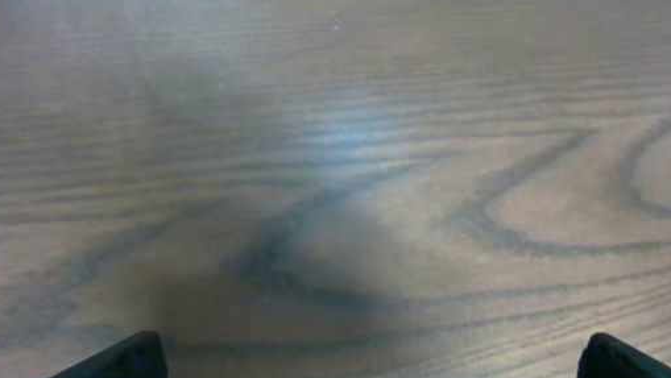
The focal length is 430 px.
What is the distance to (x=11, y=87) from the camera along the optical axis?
225 mm

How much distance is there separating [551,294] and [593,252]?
0.122 feet

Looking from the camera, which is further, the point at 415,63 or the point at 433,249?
the point at 415,63

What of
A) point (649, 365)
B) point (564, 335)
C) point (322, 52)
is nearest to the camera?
point (649, 365)

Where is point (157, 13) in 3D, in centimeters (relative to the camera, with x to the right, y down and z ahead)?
(-10.0, -9.9, 25.4)

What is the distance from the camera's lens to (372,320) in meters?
0.194

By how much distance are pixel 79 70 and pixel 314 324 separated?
0.178 meters

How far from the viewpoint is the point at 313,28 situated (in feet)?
0.856

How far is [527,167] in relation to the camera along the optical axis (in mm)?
236

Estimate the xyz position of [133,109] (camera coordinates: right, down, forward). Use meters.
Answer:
(-0.102, -0.040, 0.227)

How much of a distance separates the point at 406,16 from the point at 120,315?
23.0 centimetres

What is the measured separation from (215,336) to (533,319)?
0.149 metres

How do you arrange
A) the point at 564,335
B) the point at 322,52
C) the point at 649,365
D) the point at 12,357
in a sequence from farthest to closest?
the point at 322,52 → the point at 564,335 → the point at 12,357 → the point at 649,365

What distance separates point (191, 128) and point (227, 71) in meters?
0.040

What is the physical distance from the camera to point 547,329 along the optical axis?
0.199 metres

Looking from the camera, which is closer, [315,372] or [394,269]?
[315,372]

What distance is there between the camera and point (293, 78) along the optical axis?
0.803 ft

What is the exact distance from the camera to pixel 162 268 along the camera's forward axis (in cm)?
19.6

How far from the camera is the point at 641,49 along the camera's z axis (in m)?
0.284

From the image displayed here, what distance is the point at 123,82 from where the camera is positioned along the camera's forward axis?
233mm

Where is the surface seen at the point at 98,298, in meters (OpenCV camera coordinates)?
(-0.101, 0.047, 0.188)

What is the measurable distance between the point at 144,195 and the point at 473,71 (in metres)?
0.197

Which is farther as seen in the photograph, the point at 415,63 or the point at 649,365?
the point at 415,63
